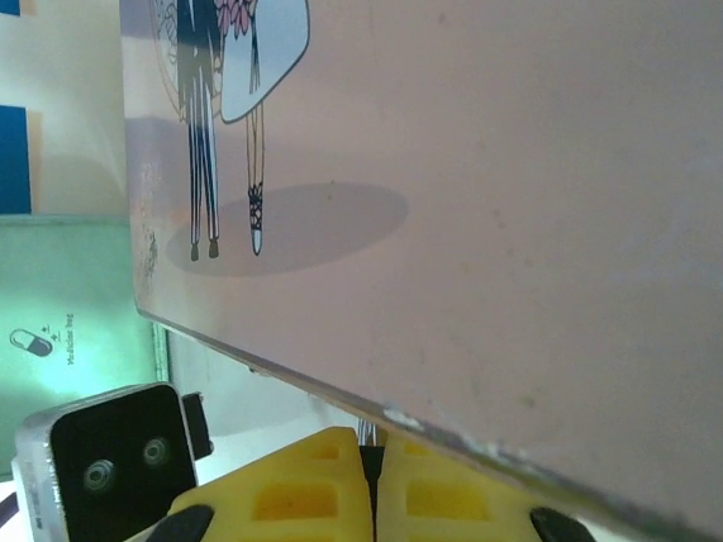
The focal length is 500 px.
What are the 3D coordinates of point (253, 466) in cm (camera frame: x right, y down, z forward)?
(-1.6, 2.9, 7.4)

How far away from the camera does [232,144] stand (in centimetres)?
9.6

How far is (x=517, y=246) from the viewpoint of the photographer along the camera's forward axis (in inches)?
1.90

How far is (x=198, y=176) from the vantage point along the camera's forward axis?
10.9cm

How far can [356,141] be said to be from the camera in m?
0.067

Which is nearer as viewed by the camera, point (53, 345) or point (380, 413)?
point (380, 413)

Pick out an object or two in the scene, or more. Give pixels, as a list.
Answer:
- padlock (366,433)

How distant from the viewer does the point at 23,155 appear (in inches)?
22.87

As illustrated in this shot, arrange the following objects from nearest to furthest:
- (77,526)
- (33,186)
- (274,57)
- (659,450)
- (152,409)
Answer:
(659,450) → (274,57) → (77,526) → (152,409) → (33,186)

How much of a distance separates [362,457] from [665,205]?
0.056m

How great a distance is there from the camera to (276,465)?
0.245 feet

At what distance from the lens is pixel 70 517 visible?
135mm

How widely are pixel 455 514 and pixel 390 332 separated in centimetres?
2.8

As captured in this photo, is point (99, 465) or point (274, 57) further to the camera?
point (99, 465)

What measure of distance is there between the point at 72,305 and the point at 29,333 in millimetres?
45

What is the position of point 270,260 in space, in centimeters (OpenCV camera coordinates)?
(-1.5, -0.2, 8.5)

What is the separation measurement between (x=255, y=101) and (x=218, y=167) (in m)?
0.019

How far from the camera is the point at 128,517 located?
0.482 ft
